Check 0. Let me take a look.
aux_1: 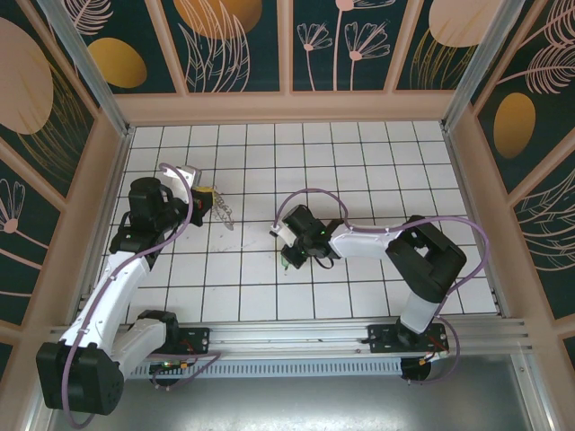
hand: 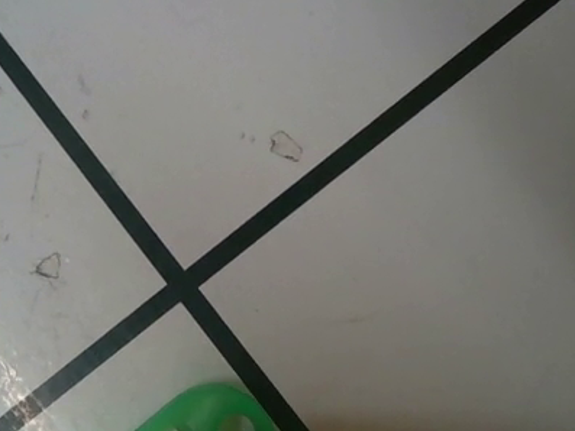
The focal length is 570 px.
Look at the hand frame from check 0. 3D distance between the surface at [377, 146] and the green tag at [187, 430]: 0.06 m
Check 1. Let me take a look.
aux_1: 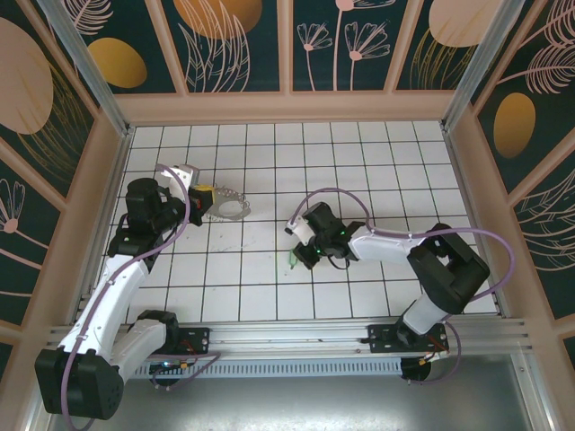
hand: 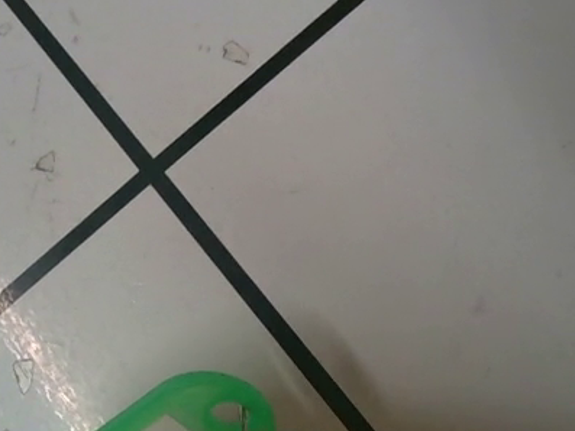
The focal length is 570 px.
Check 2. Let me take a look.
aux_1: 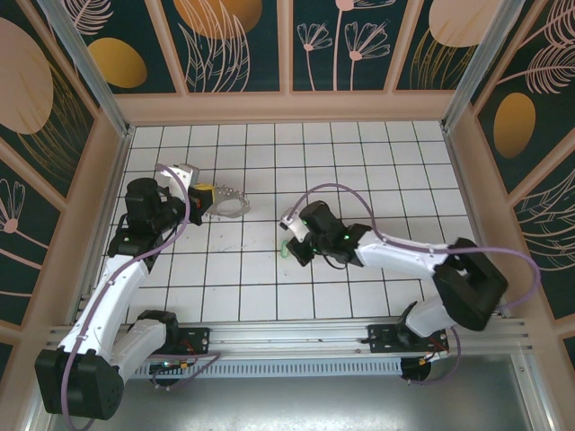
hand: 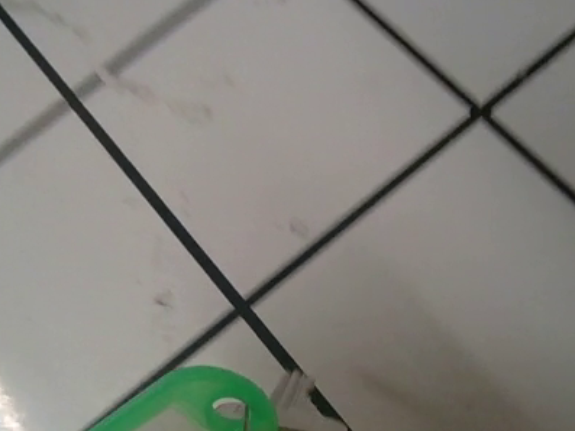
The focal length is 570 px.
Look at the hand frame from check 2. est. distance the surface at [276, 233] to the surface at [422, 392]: 0.07 m
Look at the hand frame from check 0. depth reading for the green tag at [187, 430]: 0.10 m
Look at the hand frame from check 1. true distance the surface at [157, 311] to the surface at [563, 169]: 0.09 m
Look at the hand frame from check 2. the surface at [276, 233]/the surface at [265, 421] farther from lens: The surface at [276, 233]
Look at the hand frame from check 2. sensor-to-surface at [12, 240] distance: 0.19 m
